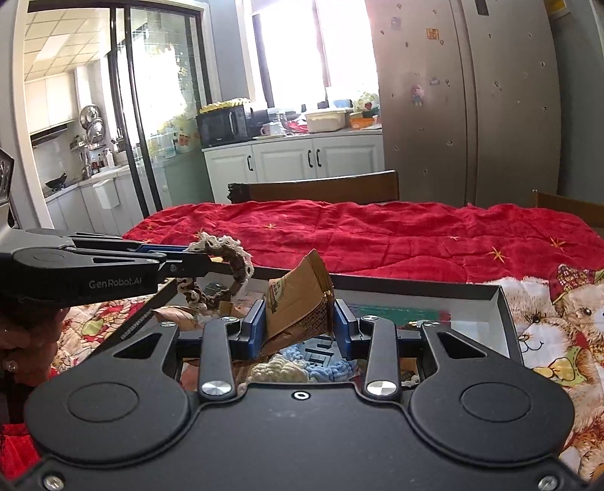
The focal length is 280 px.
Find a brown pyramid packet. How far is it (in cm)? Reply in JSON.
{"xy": [298, 299], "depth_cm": 12.8}
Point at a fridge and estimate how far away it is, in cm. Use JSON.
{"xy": [468, 72], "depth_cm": 89.9}
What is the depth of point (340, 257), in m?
0.355
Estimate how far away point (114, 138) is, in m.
3.009
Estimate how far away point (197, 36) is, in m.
1.885
